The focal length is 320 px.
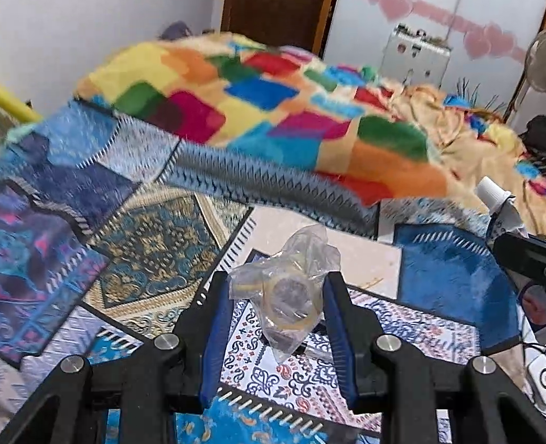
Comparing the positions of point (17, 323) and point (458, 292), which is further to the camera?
point (458, 292)

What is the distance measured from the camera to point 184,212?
436 millimetres

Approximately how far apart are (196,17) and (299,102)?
82.09 inches

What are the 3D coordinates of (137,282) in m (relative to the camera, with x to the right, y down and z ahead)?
(-0.155, 0.071, 0.343)

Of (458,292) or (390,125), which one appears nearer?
(458,292)

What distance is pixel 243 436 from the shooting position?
0.792 ft

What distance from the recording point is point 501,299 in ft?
1.23

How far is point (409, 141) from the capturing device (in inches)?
21.85

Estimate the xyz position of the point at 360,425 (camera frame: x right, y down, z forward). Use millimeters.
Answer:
(83, 199, 259)

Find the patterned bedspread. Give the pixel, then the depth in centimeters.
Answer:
[153, 241], 39.2 centimeters

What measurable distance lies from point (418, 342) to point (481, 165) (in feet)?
1.70

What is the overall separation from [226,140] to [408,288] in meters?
0.41

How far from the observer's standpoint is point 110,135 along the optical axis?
23.44 inches

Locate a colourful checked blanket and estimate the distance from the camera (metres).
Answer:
(278, 114), 0.647 metres

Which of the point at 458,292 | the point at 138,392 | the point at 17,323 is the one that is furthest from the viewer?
the point at 458,292

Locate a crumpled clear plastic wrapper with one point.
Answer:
[291,277]

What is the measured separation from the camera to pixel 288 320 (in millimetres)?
121

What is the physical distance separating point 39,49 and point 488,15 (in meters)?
2.50

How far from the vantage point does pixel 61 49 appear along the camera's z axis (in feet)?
3.33

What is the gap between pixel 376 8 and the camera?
5.299ft
